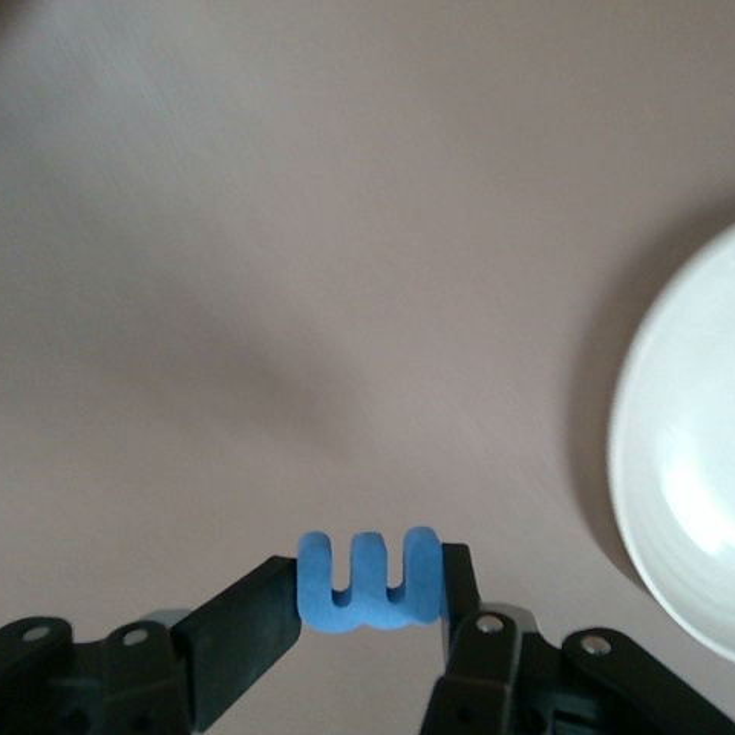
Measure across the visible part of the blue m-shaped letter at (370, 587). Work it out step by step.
Actual size ≈ 2.4 cm
Opposite edges: (368, 531), (373, 627)
Apparent size = √((373 − 368)² + (627 − 531)²) = 96 px
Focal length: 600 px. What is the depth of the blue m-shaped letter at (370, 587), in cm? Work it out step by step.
Distance = focal length × actual size / apparent size = 600 × 2.4 / 96 = 15.0 cm
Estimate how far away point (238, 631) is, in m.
0.119
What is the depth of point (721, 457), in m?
0.258
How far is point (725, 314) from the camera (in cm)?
25.0
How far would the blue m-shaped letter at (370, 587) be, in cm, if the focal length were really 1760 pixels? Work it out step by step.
Distance = focal length × actual size / apparent size = 1760 × 2.4 / 96 = 44.0 cm
